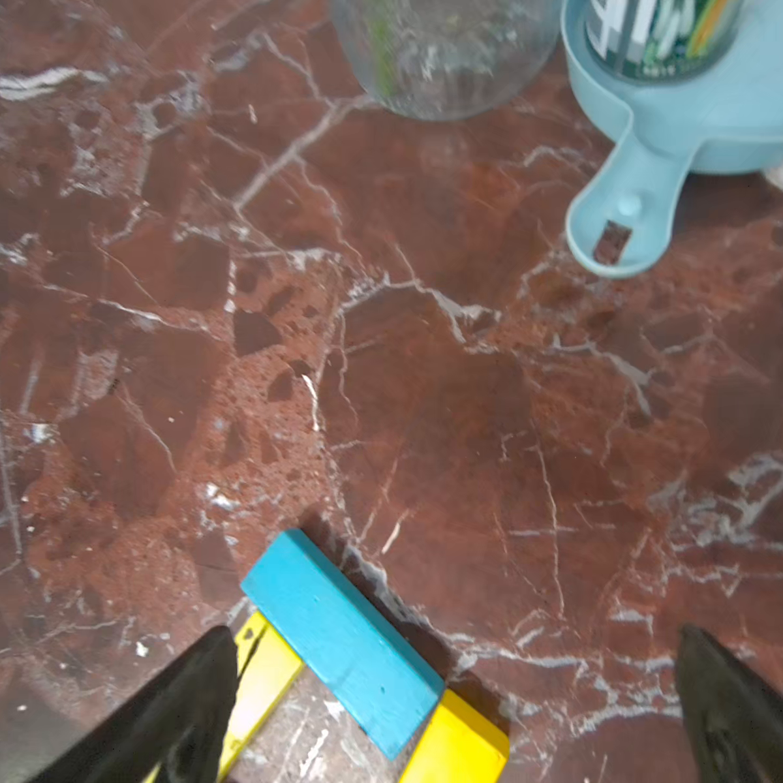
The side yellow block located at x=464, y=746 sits 16.5 centimeters from the camera.
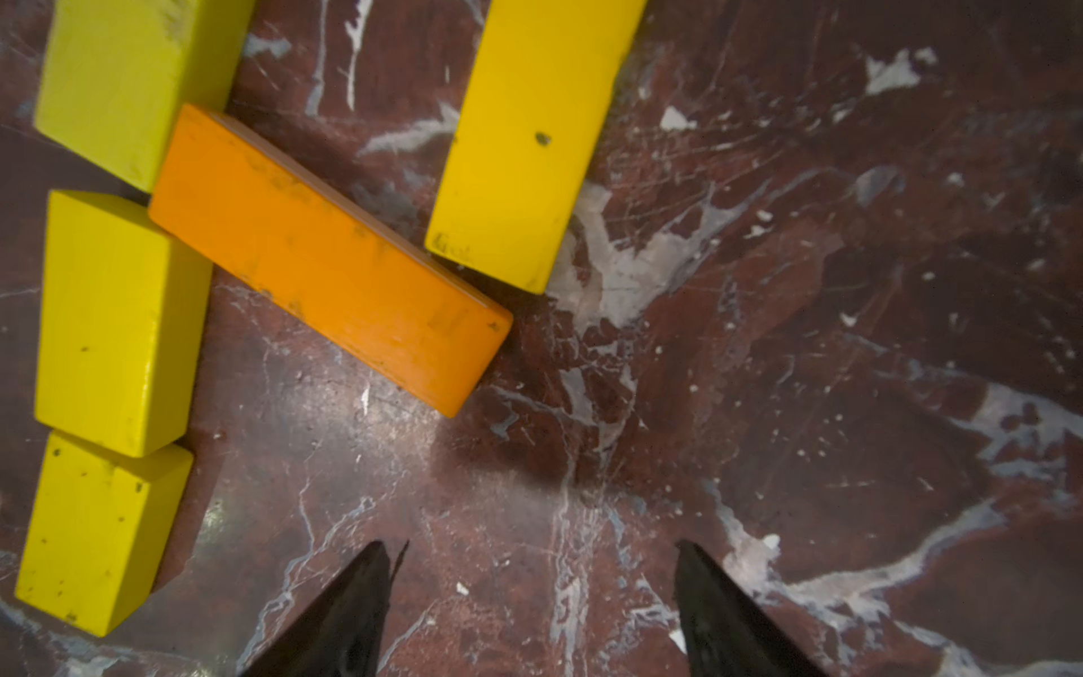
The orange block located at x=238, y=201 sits 9.0 centimeters from the camera.
